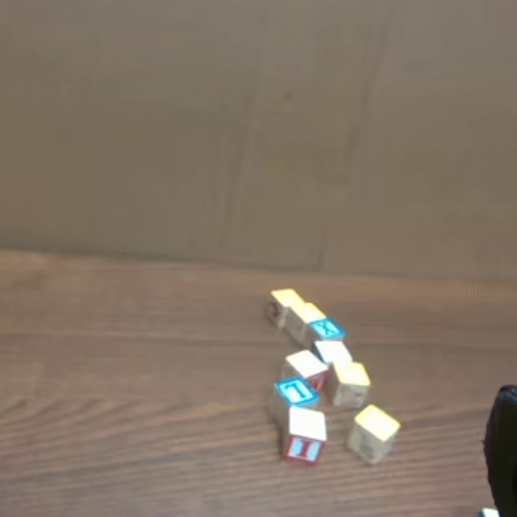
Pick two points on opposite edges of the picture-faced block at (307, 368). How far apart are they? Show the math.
Actual span ≈ 4.0 cm
Edge pixels: (285, 360), (325, 376)
Apparent span = √((325 - 285)² + (376 - 360)²) = 43 px
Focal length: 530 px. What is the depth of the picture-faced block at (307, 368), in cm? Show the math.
Depth = focal length · actual span / apparent span = 530 · 4.0 / 43 = 49.3 cm
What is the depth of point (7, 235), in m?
0.661
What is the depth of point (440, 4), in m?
0.598
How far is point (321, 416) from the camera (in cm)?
44.6
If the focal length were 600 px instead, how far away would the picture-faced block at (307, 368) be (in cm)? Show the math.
Depth = focal length · actual span / apparent span = 600 · 4.0 / 43 = 55.8 cm
